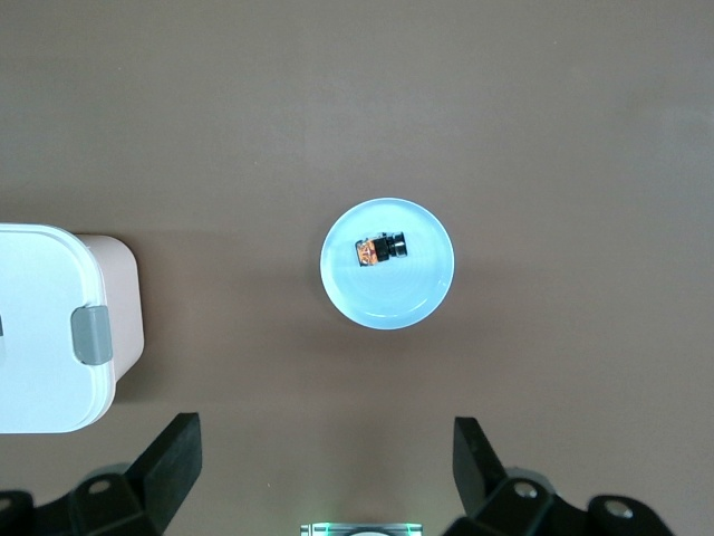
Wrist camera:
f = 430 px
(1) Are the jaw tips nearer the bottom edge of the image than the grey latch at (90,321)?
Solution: Yes
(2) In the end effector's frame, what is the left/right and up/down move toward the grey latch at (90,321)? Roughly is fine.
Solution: Left by 28 centimetres, down by 3 centimetres
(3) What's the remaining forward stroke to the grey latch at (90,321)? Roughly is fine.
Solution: 30 centimetres
